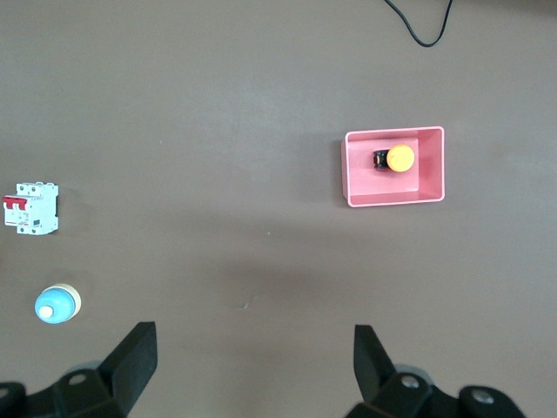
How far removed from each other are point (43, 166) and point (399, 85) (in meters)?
0.59

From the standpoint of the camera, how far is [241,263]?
571 millimetres

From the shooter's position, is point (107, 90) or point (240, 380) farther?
point (240, 380)

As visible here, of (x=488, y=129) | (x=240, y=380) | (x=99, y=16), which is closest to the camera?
(x=99, y=16)

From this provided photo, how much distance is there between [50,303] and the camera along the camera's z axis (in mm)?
532

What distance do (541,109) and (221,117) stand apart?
52.6cm

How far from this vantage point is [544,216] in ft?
1.89

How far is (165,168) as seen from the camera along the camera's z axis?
54.6cm

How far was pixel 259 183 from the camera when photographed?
55.5 cm

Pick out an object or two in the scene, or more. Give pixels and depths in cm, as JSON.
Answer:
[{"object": "pink bin", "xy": [393, 132], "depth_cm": 50.6}]

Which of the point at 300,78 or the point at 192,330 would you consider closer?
the point at 300,78

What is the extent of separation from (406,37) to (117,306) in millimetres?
652

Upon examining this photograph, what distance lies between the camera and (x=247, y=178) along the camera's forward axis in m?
0.55

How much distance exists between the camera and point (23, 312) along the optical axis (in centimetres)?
57.1

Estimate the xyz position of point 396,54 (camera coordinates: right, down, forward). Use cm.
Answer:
(18.4, -24.8, 53.3)

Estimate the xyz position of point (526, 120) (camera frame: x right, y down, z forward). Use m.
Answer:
(0.407, -0.149, 0.553)

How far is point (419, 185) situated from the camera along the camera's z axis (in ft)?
1.84

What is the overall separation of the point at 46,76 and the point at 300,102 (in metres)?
0.40
